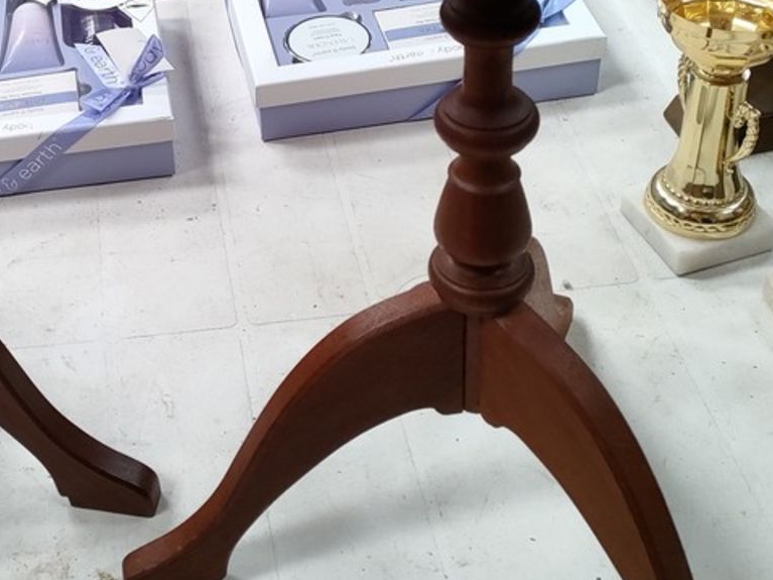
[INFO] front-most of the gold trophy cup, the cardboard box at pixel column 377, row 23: the gold trophy cup
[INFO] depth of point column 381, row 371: 98.8 centimeters
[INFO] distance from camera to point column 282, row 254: 122.1 centimeters
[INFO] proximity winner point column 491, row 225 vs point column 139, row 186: point column 491, row 225
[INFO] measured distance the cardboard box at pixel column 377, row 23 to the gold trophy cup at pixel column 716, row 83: 29.0 centimeters
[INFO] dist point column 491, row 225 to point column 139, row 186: 39.7 centimeters
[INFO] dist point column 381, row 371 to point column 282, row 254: 24.1 centimeters
